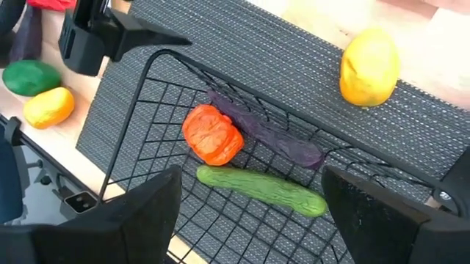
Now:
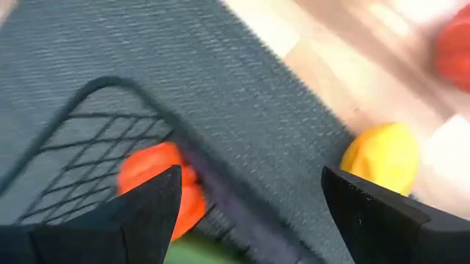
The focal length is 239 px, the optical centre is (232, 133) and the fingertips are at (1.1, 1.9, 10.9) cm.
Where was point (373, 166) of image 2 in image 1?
[354, 63]
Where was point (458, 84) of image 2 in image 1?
out of view
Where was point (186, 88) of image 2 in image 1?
[220, 56]
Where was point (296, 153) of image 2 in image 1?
[307, 81]
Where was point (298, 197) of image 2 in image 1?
[317, 115]
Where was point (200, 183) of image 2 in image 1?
[234, 125]
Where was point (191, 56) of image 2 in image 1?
[219, 35]
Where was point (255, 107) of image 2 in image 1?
[269, 55]
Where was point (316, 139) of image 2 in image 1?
[320, 66]
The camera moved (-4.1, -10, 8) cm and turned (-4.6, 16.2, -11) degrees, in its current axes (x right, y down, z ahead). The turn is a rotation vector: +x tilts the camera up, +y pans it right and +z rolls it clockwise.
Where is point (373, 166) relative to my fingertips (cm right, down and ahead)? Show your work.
In image 1: (354, 63)
Lens distortion: small
Corrected for the turn = (354, 63) rotated by (4.6, -16.2, 11) degrees = (291, 67)
Parallax in y = 67 - 166 = -99 px
Pixels from centre = 67 - 133 = -66 px
Depth = (focal length * move down - pixels from centre * move ahead) / parallax = (239 * (-10) - (-66) * 8) / (-99) = (-2390 - (-528)) / (-99) = -1862 / (-99) = 18.8 cm
Right of the camera = (x - centre x) * depth / focal length = (373 - 232) * 18.8 / 239 = 11.1 cm
Down from the camera = (y - centre y) * depth / focal length = (166 - 133) * 18.8 / 239 = 2.6 cm
From the fingertips = (right, down, depth) - fingertips = (11.1, 2.6, 18.8) - (1.1, 1.9, 10.9) = (10.0, 0.7, 7.9) cm
Is that point where the fingertips would close? no
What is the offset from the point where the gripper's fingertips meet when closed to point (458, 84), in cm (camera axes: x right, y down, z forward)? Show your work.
In image 1: out of view, so can't triangulate
Depth by eye: about 19.3 cm
Right of the camera: about 18.5 cm
Down from the camera: about -4.0 cm
From the fingertips = (right, down, depth) - fingertips = (18.5, -4.0, 19.3) - (1.1, 1.9, 10.9) = (17.4, -5.9, 8.4) cm
Is that point where the fingertips would close? no
